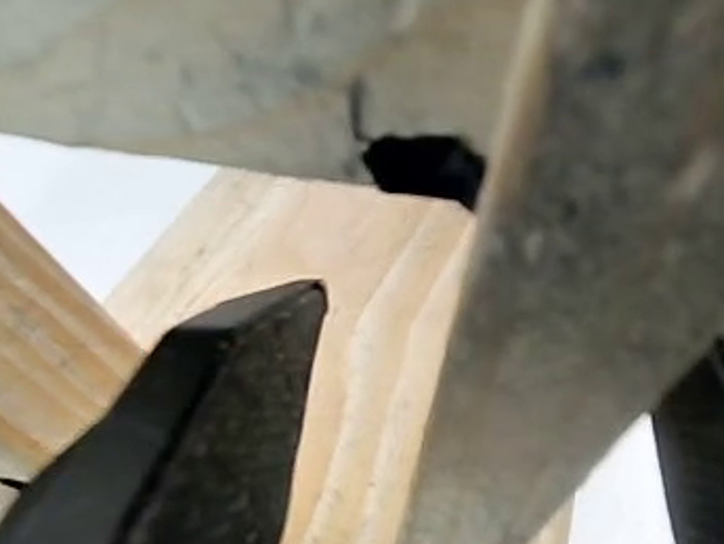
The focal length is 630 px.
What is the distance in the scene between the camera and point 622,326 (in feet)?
0.18

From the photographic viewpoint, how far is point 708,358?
0.06 m

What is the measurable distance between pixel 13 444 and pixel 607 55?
15.3 centimetres

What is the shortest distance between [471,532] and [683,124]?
7.7 centimetres

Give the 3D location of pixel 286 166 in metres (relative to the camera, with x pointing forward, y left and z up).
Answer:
(0.058, 0.007, 0.009)

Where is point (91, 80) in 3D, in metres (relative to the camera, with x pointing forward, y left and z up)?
(0.059, 0.023, 0.017)

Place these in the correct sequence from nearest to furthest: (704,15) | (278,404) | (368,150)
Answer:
(704,15) < (368,150) < (278,404)

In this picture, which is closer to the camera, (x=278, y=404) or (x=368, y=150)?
(x=368, y=150)

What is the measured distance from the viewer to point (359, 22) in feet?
0.15

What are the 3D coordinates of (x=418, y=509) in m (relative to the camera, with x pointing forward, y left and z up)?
(0.098, -0.009, -0.036)

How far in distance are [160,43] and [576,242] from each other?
3.7cm

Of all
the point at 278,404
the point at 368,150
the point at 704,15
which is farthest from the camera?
the point at 278,404

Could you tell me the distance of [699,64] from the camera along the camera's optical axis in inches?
1.39

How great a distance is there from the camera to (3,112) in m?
0.06

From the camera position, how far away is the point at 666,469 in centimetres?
7.4

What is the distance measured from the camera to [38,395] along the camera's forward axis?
151mm

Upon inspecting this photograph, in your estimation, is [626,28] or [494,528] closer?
[626,28]

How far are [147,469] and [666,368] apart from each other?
48 mm

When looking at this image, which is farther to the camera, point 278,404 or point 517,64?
point 278,404

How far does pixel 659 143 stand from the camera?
0.132 feet

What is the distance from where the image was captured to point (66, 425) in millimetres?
157

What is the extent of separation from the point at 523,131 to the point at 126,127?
0.120 ft

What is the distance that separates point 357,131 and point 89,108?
0.03m
